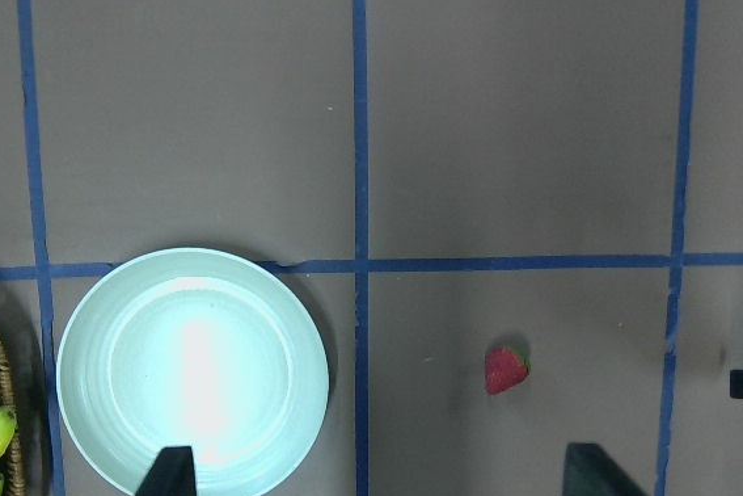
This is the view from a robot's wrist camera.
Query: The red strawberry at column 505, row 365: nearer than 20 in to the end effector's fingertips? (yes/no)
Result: yes
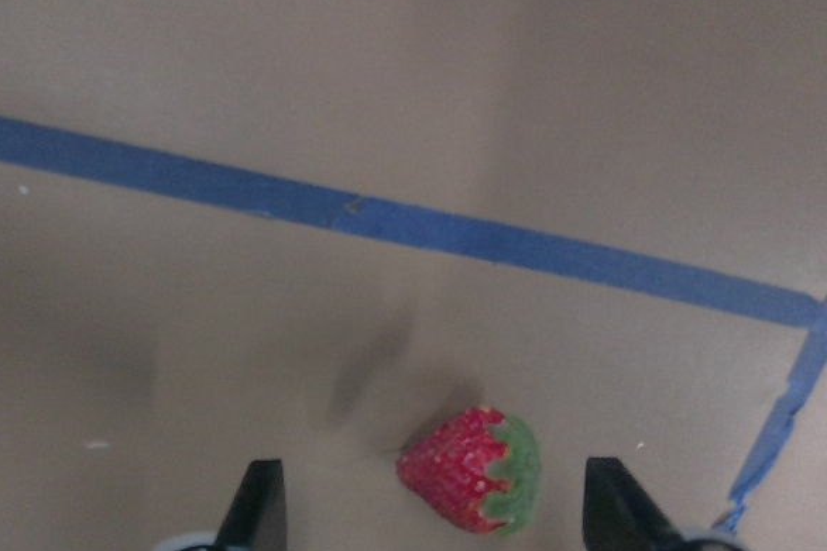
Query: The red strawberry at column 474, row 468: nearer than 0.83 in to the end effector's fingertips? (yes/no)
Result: yes
